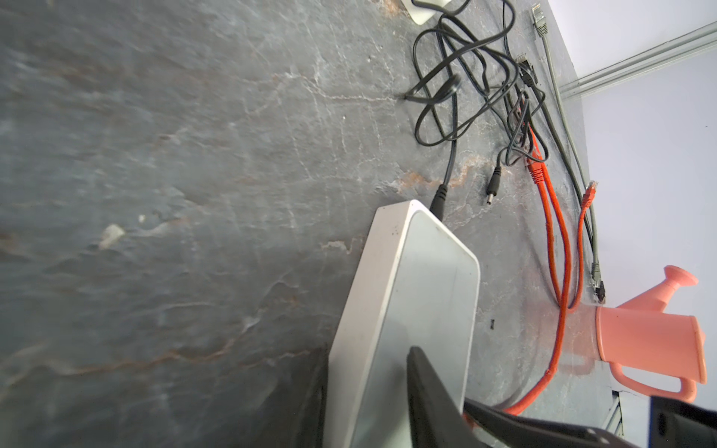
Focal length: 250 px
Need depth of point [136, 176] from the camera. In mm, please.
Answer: About 70 mm from the camera.
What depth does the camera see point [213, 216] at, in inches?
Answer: That's 3.2 in.
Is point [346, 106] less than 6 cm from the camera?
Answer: no
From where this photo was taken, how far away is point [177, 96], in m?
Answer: I'd estimate 0.078 m.
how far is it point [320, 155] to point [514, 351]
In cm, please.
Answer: Estimated: 22.8 cm.
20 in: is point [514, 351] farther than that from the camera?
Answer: no
